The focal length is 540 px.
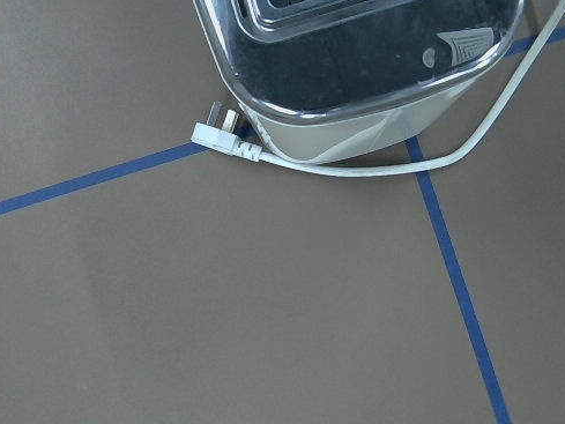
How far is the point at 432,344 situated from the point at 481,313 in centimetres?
4.5

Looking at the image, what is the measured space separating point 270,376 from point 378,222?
0.481 ft

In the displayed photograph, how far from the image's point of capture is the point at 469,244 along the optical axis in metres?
0.417

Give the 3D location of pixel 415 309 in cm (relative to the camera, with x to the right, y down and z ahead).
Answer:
(10.4, 7.6, 41.8)

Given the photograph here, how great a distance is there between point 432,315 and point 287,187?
152 millimetres

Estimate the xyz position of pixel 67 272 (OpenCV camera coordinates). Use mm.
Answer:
(-172, 48, 437)

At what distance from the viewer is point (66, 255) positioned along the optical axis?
43.8 centimetres

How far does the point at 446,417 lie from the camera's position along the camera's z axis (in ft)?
1.354

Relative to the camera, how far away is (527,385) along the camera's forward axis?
410 millimetres

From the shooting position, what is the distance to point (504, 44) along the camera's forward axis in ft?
0.797

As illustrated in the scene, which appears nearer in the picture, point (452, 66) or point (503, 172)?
point (452, 66)

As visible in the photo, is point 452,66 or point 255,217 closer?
point 452,66

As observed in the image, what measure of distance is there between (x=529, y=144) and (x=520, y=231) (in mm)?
69

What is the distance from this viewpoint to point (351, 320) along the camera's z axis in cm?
42.1

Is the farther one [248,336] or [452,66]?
[248,336]

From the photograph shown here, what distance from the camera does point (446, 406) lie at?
16.26 inches

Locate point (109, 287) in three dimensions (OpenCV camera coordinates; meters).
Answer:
(-0.138, 0.060, 0.435)

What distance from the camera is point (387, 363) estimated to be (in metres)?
0.417

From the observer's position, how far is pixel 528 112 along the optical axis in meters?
0.418

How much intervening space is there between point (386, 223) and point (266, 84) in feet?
0.684

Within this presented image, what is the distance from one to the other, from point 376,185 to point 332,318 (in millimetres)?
110
